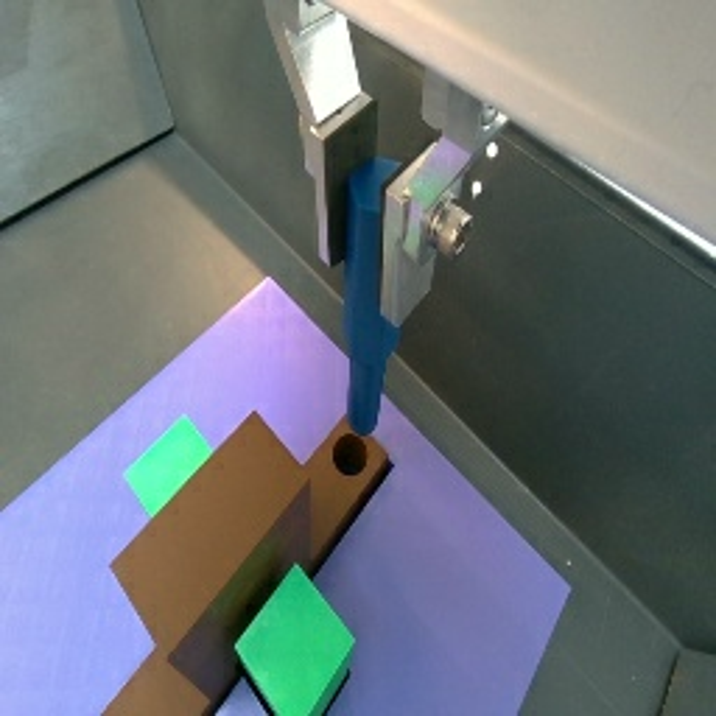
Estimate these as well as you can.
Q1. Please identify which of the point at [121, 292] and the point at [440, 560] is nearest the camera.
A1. the point at [440, 560]

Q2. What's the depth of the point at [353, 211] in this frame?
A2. approximately 13.9 cm

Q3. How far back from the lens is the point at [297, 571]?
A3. approximately 15.9 cm

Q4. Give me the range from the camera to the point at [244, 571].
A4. approximately 14.3 cm

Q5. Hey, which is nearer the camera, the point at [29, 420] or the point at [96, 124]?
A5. the point at [29, 420]

